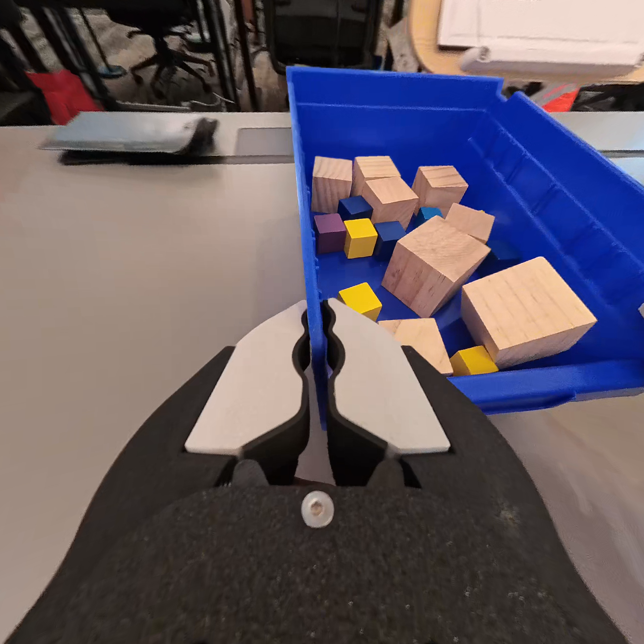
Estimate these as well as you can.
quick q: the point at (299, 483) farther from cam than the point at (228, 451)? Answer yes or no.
yes
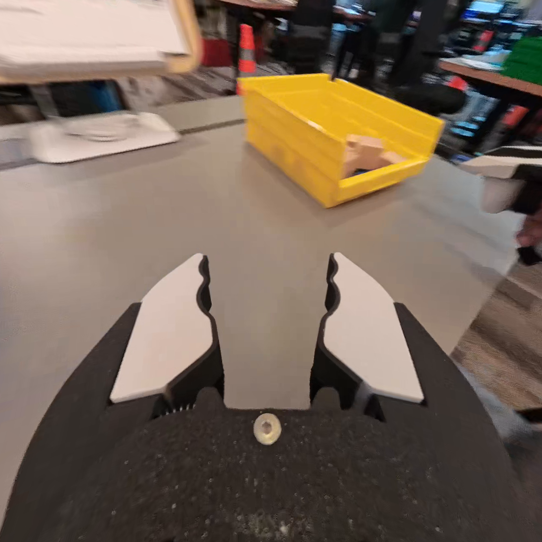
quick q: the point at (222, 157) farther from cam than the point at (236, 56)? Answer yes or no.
no
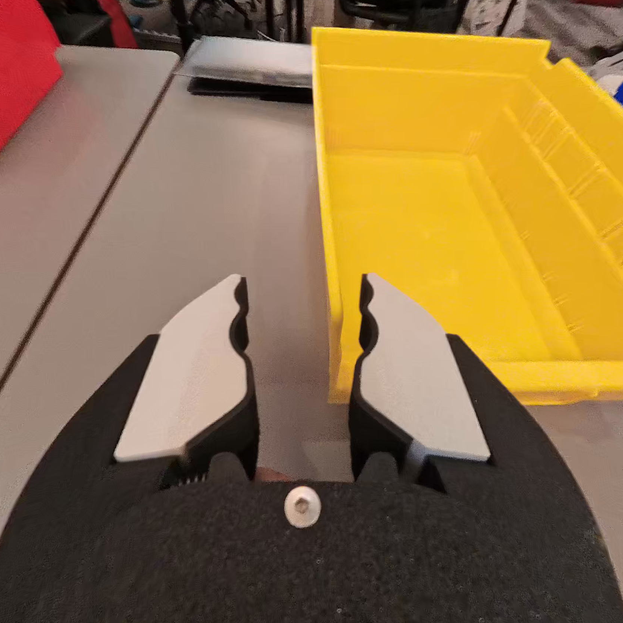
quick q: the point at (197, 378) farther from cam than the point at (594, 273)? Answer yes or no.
no
